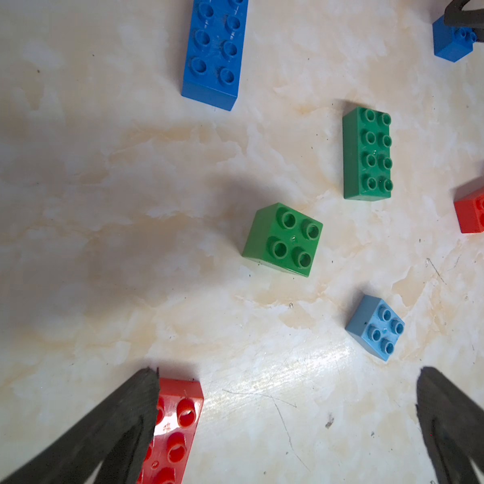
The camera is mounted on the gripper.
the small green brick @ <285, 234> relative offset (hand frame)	Right 0.1cm, then up 2.0cm, then forward 7.2cm.
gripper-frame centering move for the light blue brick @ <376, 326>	Right 6.8cm, then down 5.7cm.
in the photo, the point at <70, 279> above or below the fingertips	Above.
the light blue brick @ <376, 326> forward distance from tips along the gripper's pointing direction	8.4cm.
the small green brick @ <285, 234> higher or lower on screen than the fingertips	Higher.
